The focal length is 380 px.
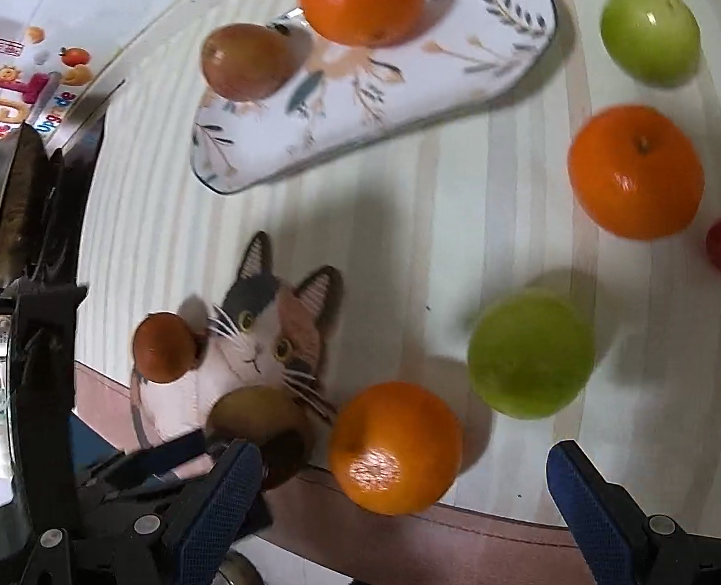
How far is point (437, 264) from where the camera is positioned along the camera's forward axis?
0.655 feet

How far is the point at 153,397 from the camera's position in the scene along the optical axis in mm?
330

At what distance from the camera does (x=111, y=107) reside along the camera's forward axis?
0.497m

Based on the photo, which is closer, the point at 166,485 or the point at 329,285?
the point at 166,485

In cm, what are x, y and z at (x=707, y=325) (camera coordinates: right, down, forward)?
(16.2, 1.0, 12.6)

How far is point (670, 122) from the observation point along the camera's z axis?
0.110 m

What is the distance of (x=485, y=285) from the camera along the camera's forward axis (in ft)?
0.609

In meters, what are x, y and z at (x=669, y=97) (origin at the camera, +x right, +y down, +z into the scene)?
(0.163, -0.116, 0.140)

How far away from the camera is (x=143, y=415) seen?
1.120 ft

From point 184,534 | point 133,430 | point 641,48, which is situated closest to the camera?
point 184,534

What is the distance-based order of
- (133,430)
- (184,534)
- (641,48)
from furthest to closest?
(133,430)
(641,48)
(184,534)

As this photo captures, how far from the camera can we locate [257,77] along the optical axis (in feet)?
0.781

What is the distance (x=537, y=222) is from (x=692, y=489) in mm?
161

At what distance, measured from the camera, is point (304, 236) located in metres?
0.246

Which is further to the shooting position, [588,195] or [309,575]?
[309,575]

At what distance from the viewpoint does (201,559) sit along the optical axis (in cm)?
6.6

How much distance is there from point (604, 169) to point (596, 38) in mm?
120

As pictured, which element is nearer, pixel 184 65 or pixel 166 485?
pixel 166 485

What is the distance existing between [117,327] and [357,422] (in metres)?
0.358

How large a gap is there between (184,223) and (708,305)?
383 millimetres

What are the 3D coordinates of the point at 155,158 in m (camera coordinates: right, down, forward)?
(-0.231, -0.155, 0.370)

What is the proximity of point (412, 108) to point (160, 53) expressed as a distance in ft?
1.548

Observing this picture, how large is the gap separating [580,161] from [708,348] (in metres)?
0.108
